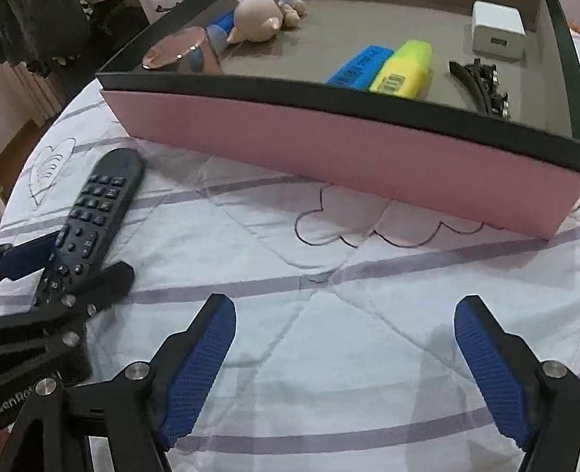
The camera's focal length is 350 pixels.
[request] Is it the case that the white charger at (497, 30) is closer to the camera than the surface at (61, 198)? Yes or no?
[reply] yes
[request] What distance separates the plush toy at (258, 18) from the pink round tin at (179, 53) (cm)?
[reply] 9 cm or so.
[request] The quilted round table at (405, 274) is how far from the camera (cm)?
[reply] Maybe 14 cm.
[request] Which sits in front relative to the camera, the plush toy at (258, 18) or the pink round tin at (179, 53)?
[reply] That would be the pink round tin.
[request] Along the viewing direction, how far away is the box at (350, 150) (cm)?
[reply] Estimated at 14 cm.
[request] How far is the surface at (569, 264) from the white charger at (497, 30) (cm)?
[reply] Roughly 17 cm.
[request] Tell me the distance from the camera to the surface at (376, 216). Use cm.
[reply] The camera is 16 cm from the surface at (376, 216).
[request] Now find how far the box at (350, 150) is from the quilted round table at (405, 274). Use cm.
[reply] Estimated: 6 cm.
